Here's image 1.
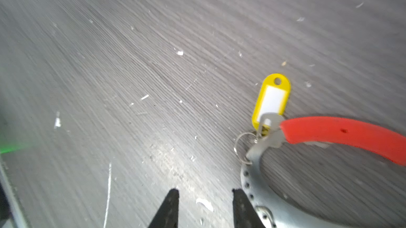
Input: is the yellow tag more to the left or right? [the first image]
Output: Right.
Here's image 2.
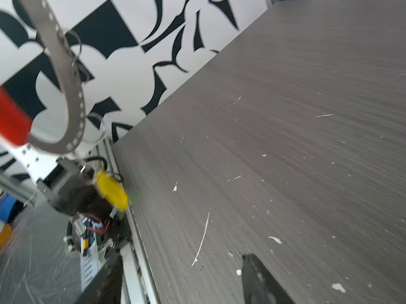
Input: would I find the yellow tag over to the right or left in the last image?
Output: Left.
